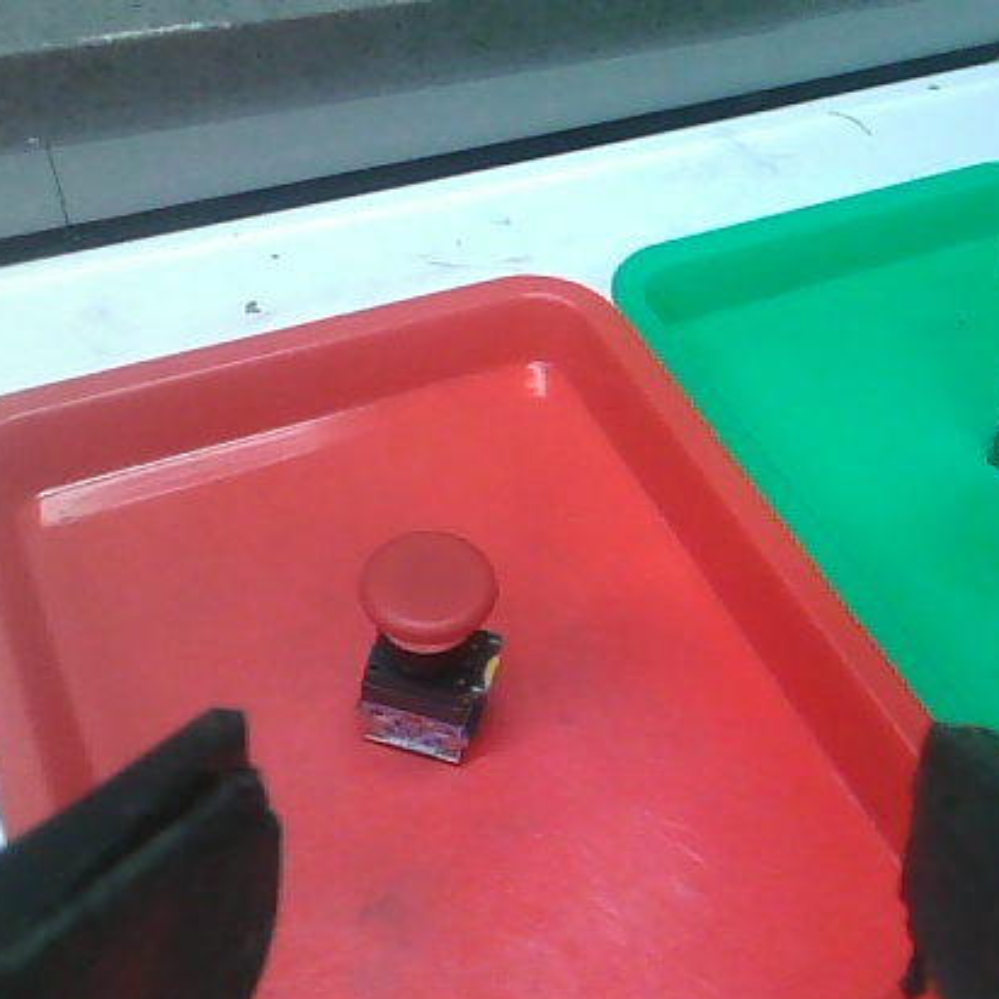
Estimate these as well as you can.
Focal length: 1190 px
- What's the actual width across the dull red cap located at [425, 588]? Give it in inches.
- Roughly 1.4 in.
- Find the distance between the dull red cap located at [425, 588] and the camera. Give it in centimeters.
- Roughly 33.0 cm.
